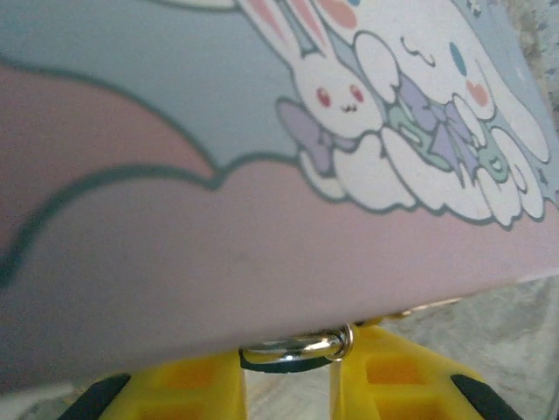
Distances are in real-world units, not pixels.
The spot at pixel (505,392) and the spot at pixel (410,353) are 0.30 m apart.
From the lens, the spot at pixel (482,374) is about 0.26 m away.
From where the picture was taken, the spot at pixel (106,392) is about 0.06 m away.
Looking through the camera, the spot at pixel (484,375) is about 0.27 m away.
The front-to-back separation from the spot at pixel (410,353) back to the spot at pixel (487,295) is 0.21 m.
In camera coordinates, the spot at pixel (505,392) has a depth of 0.29 m.
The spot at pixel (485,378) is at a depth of 0.27 m.
